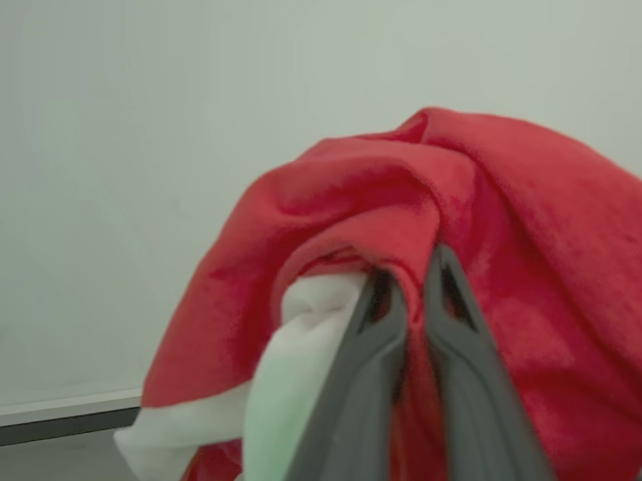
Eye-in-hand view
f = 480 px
depth to the spot at pixel (x=393, y=17) (centimetres) = 61.2
distance from camera to the spot at pixel (x=503, y=98) (centimetres) = 71.7
viewer distance to the spot at pixel (x=554, y=8) (centimetres) = 66.9
the spot at pixel (x=95, y=260) range from camera (centimetres) = 64.9
further back: the spot at pixel (x=11, y=115) or the spot at pixel (x=592, y=47) = spot at pixel (x=592, y=47)
depth at the spot at pixel (x=215, y=186) (centimetres) = 65.1
